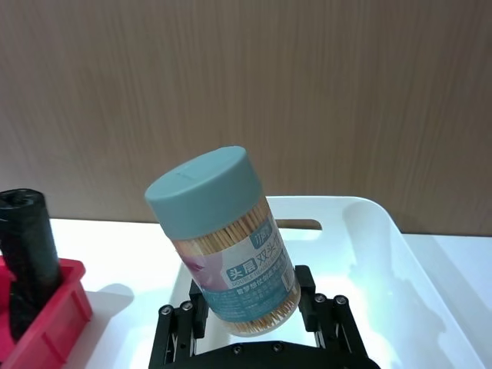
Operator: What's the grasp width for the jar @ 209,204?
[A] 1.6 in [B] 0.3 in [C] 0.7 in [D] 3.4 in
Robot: A
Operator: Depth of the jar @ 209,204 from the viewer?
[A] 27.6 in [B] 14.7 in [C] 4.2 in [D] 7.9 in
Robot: C
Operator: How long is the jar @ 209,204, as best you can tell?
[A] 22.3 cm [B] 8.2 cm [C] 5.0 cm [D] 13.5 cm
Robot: B
